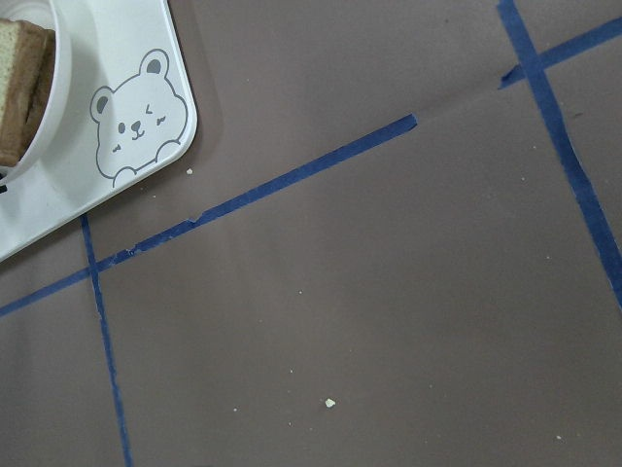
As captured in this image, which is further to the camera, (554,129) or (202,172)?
(202,172)

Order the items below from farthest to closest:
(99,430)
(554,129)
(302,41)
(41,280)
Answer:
1. (41,280)
2. (99,430)
3. (302,41)
4. (554,129)

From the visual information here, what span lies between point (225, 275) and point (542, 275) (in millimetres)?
223

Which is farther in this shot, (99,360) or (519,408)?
(99,360)

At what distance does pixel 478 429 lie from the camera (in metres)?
0.266

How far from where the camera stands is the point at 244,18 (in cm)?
36.0

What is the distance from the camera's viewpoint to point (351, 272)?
0.308 m

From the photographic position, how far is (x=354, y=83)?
314 millimetres

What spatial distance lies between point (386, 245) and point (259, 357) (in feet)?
0.425

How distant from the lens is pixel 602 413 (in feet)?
0.784

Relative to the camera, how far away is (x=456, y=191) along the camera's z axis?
279 mm

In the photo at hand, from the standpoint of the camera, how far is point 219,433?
350 millimetres

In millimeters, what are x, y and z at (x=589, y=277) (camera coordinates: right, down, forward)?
(151, 25, 245)

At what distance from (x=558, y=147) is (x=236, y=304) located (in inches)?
9.57

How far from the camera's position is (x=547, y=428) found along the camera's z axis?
250mm

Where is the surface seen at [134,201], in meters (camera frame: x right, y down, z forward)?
(-0.160, -0.027, 0.404)

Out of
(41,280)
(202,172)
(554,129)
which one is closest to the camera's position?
(554,129)

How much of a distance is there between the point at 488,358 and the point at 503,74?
0.170m

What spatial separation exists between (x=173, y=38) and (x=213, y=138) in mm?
98

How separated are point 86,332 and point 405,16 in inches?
15.21

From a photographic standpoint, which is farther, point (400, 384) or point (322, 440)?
point (322, 440)

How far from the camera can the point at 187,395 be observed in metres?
0.367

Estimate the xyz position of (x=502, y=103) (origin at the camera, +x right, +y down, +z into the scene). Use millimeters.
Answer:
(114, -77, 270)
